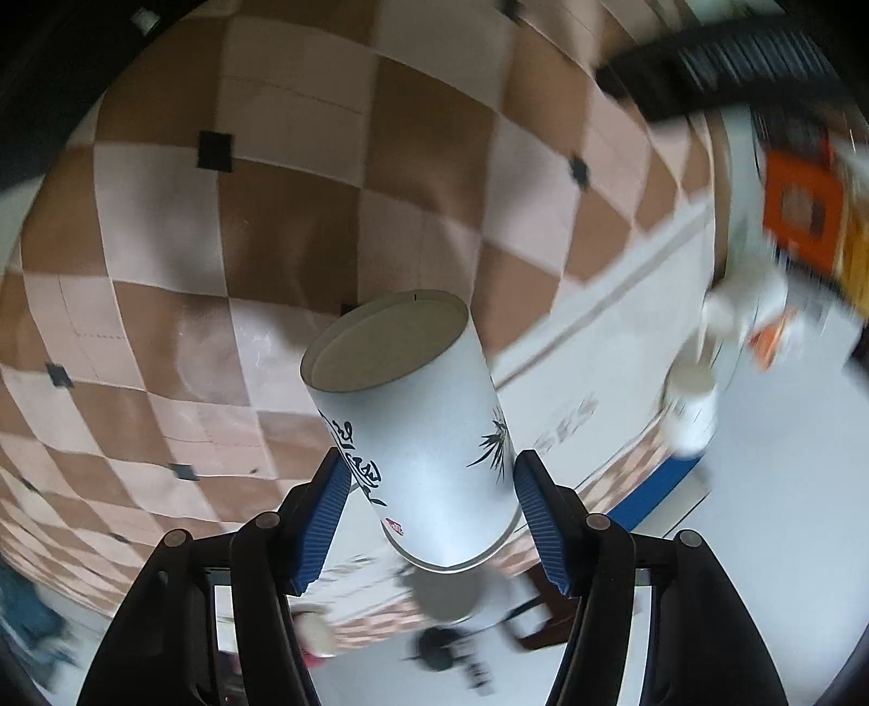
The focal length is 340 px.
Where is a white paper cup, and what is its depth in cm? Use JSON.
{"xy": [418, 434], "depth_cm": 8.1}
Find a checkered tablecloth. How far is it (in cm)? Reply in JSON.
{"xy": [271, 228], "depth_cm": 9.7}
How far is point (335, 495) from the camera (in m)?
0.090
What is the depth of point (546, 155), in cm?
11.6
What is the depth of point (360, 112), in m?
0.087
